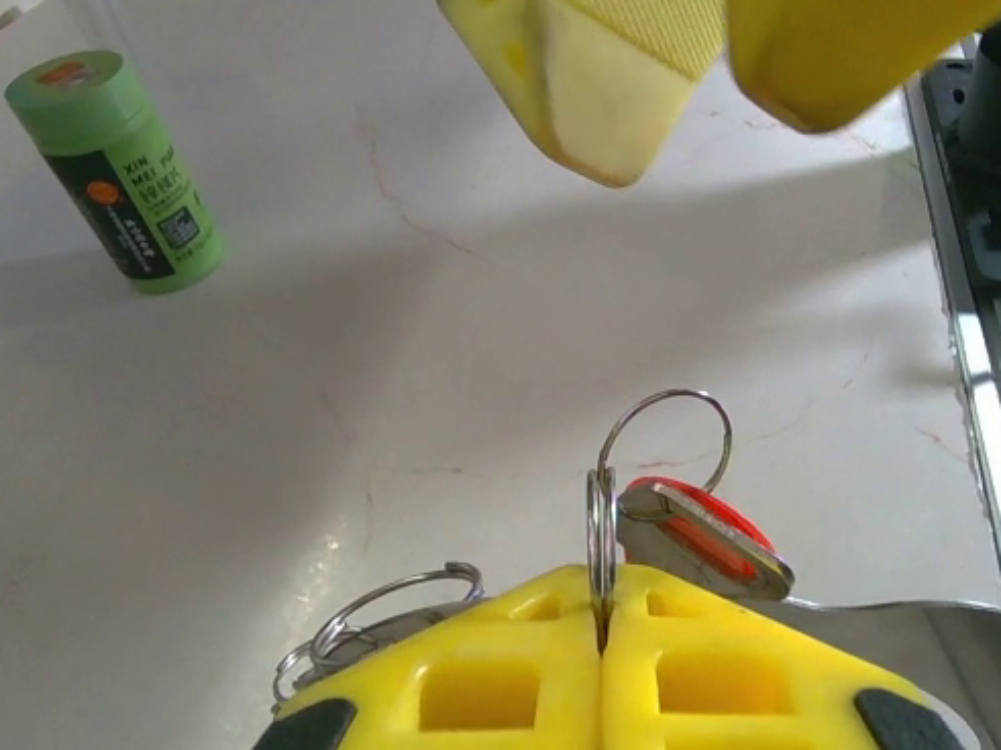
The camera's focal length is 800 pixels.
The breadth of the green cylinder at (x=119, y=172) is about 2.0 inches.
